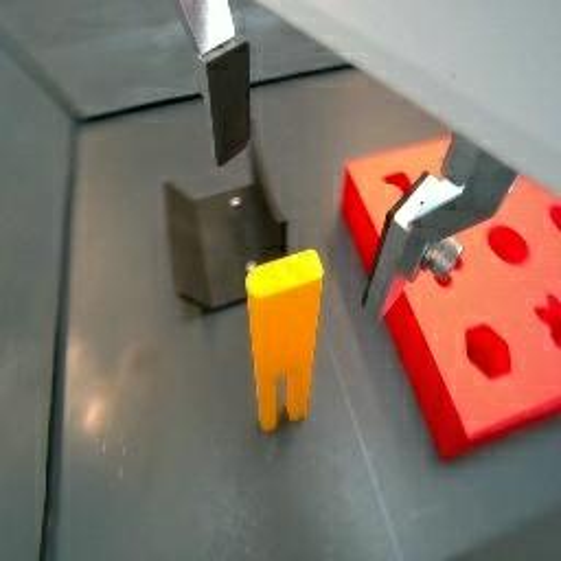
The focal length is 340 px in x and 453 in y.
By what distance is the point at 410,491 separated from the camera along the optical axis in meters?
0.268

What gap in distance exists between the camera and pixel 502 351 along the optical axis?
10.68 inches

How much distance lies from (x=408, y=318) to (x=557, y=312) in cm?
12.1

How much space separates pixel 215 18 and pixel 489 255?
0.942ft

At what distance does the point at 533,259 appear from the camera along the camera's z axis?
30.6 centimetres

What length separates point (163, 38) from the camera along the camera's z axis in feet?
1.616

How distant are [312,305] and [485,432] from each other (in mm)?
156

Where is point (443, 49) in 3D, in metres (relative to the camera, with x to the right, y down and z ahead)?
(0.032, -0.033, 0.064)

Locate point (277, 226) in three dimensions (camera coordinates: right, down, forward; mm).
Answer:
(3, -38, 309)

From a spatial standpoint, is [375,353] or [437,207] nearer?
[437,207]

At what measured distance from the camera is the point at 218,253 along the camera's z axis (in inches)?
14.56

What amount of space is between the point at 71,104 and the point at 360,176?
410 millimetres

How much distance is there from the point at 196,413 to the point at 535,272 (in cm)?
31.3

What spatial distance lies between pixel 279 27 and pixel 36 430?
0.497 metres

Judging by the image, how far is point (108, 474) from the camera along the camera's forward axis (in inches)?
10.87

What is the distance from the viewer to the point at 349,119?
0.487m

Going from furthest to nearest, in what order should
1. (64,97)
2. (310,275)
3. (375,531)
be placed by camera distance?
(64,97) → (375,531) → (310,275)

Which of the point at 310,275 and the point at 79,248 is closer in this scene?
the point at 310,275

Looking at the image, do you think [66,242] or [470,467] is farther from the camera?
[66,242]

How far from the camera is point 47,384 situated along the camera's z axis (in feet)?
0.976

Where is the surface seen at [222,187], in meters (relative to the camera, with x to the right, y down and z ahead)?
(-0.064, -0.089, 0.426)

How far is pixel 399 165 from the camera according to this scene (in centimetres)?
36.5

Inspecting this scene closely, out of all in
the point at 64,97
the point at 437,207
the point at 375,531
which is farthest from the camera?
the point at 64,97
